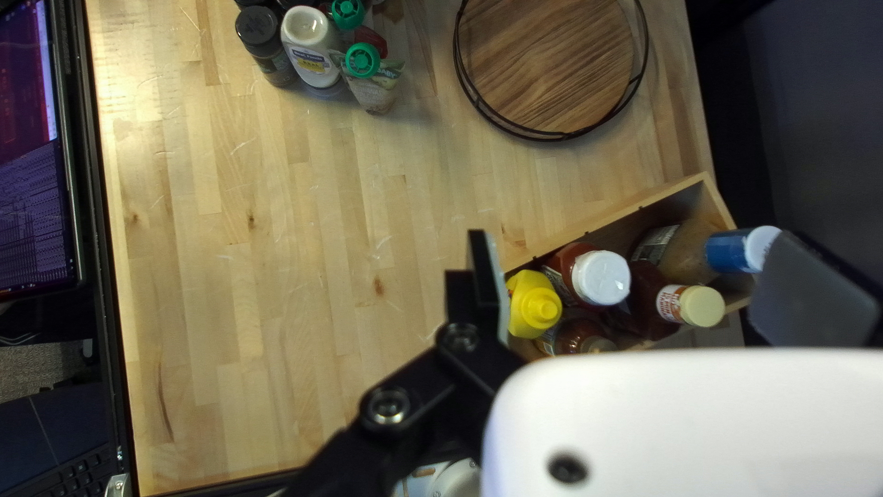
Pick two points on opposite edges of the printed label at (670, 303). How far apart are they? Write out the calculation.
Physical size ~ 3.4 cm
Edges: (669, 321), (673, 285)
Size in pixels = sqrt((673 - 669)**2 + (321 - 285)**2) = 36 px
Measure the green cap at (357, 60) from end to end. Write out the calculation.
Physical size ~ 3.4 cm
Edges: (345, 60), (380, 60)
Size in pixels = 380 - 345 = 35 px
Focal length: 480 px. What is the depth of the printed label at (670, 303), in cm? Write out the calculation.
Distance from the camera = focal length * physical size / size in pixels = 480 * 3.4 / 36 = 45.3 cm
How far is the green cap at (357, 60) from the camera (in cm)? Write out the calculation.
Distance from the camera = focal length * physical size / size in pixels = 480 * 3.4 / 35 = 46.6 cm
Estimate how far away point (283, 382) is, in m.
0.58
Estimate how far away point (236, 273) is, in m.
0.58
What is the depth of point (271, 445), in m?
0.57
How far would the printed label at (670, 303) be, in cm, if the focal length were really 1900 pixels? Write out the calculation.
Distance from the camera = focal length * physical size / size in pixels = 1900 * 3.4 / 36 = 179.4 cm
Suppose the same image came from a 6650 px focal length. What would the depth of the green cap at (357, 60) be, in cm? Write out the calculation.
Distance from the camera = focal length * physical size / size in pixels = 6650 * 3.4 / 35 = 646.0 cm
